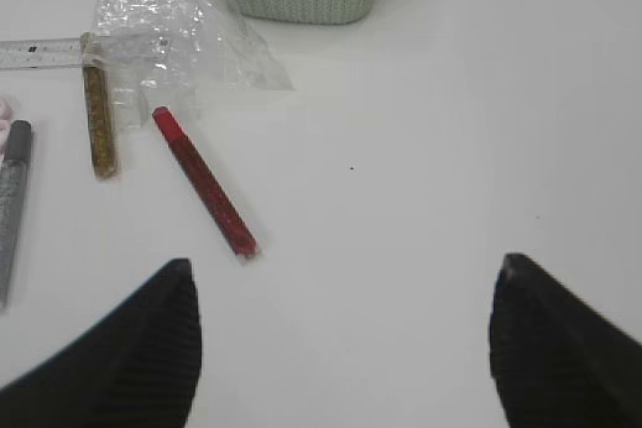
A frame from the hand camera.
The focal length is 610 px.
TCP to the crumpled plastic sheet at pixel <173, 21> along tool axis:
0.38m
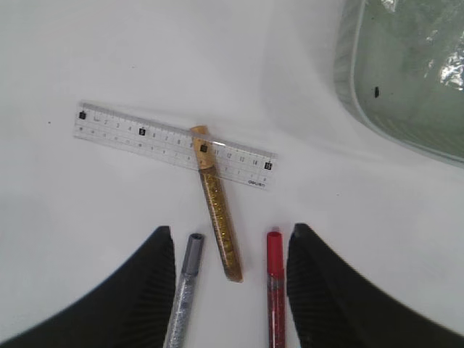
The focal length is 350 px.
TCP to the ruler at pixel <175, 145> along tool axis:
0.16m
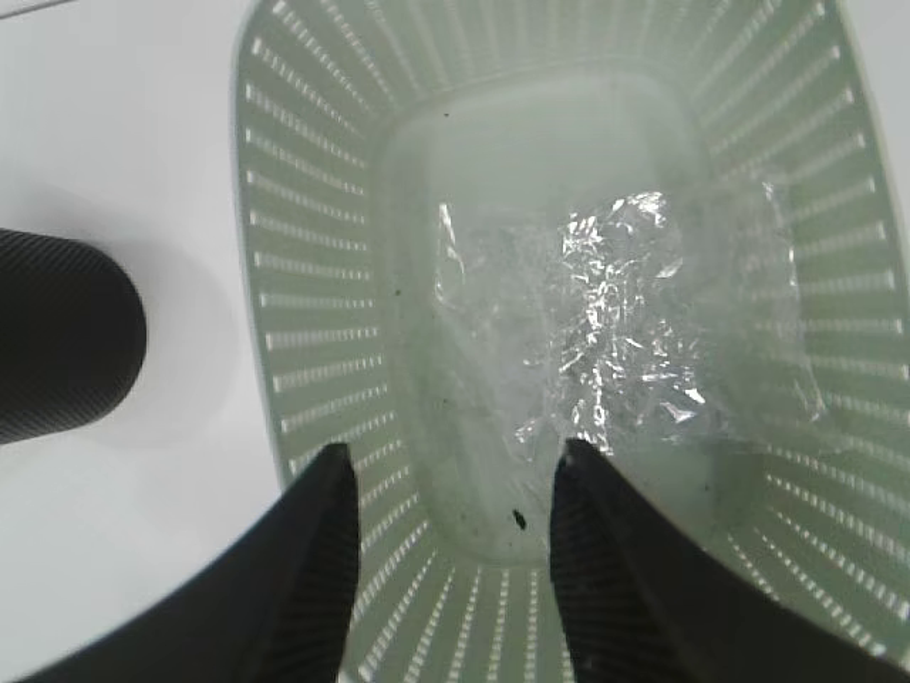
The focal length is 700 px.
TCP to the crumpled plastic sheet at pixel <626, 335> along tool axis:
0.12m
